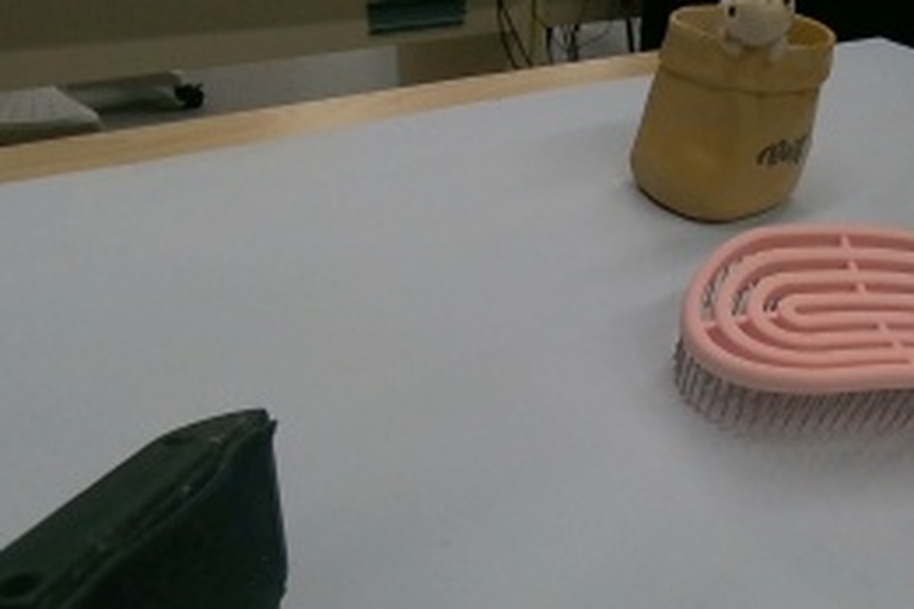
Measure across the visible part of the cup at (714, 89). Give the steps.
Actual size ≈ 7.4 cm
Opposite edges: (657, 73), (815, 119)
Apparent size = √((815 - 657)² + (119 - 73)²) = 165 px
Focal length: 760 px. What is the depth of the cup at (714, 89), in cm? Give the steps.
Distance = focal length × actual size / apparent size = 760 × 7.4 / 165 = 34.1 cm
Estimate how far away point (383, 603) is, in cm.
18.0
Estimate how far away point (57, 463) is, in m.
0.20
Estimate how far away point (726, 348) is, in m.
0.23
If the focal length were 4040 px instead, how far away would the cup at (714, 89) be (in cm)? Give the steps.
Distance = focal length × actual size / apparent size = 4040 × 7.4 / 165 = 181.2 cm
